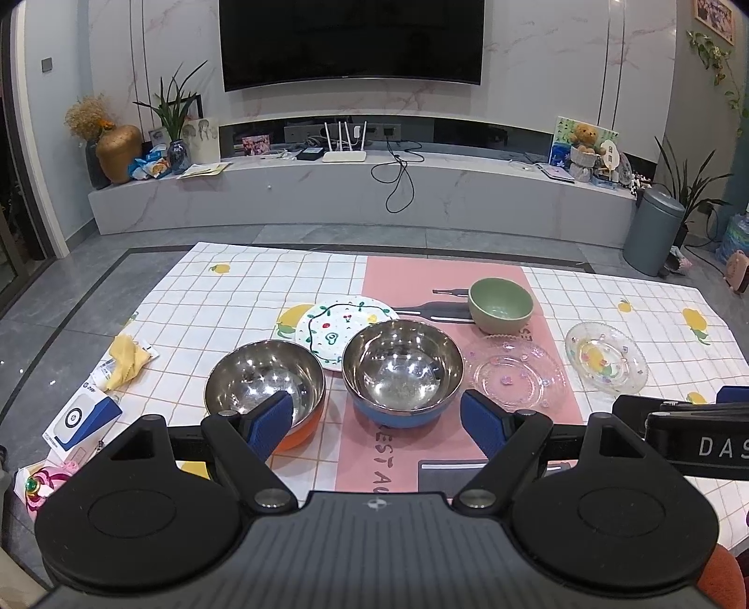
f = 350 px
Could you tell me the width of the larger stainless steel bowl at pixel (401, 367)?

12.3 centimeters

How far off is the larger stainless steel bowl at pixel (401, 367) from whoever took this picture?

39.2 centimeters

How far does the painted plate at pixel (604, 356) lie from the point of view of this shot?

43.9 centimeters

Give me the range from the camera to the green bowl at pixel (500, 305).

49.6 centimeters

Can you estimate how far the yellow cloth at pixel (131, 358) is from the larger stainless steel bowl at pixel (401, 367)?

37.1 centimeters

